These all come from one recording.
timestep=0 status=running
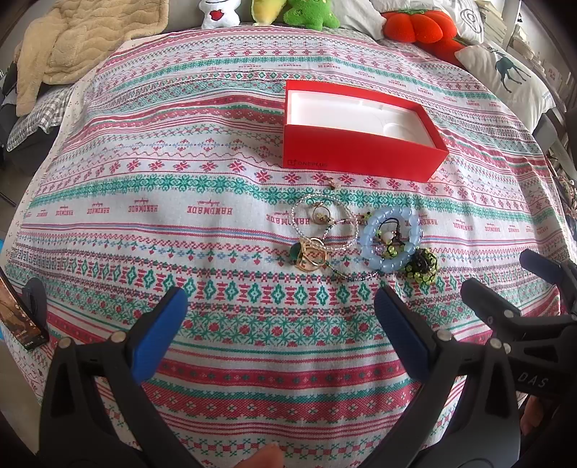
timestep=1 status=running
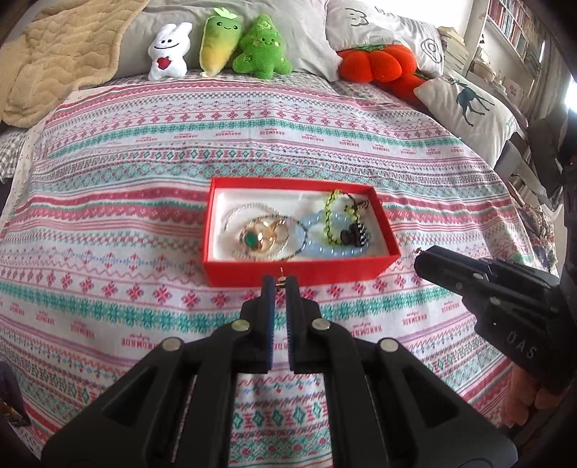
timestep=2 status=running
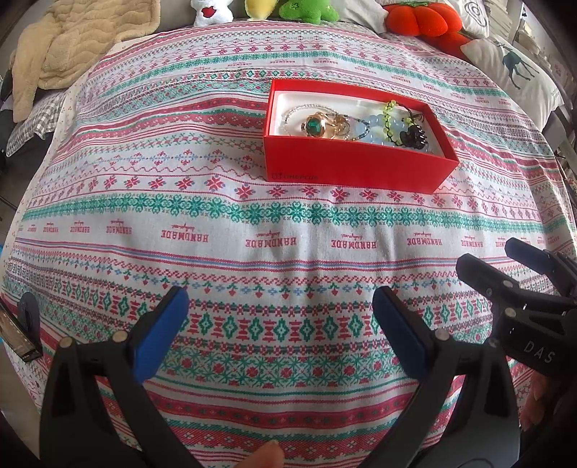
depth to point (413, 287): 16 cm
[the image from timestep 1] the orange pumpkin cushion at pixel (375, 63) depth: 56 cm
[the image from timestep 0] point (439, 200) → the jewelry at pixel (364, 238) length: 12 cm
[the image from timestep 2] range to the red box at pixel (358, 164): 17 cm
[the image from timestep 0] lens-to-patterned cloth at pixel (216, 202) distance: 19 cm
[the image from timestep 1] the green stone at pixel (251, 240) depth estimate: 18 cm
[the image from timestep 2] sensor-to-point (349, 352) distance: 13 cm
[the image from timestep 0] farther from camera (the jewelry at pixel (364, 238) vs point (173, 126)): point (173, 126)
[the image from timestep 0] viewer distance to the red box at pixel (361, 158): 20 cm
